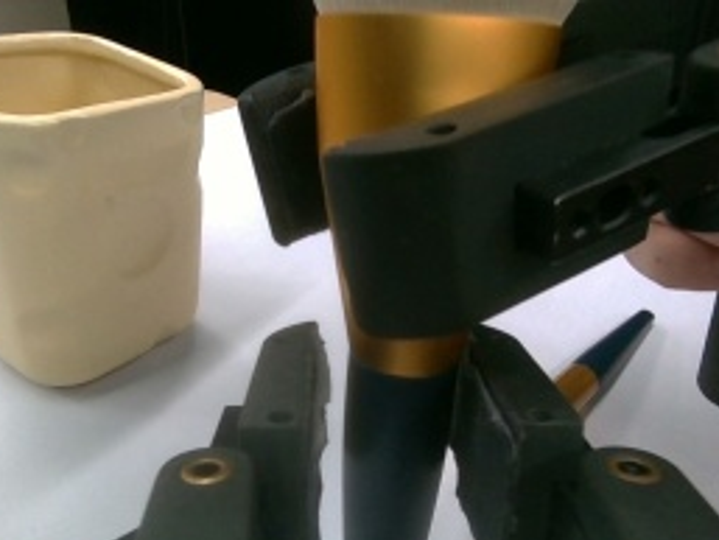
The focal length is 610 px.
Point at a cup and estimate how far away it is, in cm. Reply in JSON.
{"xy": [48, 121], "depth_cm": 17.1}
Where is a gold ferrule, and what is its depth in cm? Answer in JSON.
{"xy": [404, 62], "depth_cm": 7.3}
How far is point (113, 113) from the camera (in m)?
0.185
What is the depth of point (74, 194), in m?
0.187
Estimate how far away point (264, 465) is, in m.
0.068
